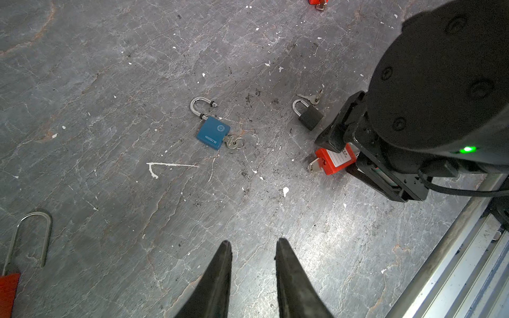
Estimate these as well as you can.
Suppose the red padlock at pixel x=334, y=161 is dragged straight away from the blue padlock at pixel x=213, y=133. Which way does it move in the camera's view, right or left?
Right.

Suppose the small black padlock at pixel x=310, y=118 gets towed away from the blue padlock at pixel x=213, y=133. Which side of the small black padlock at pixel x=310, y=118 is at the front, right or left?
Right.

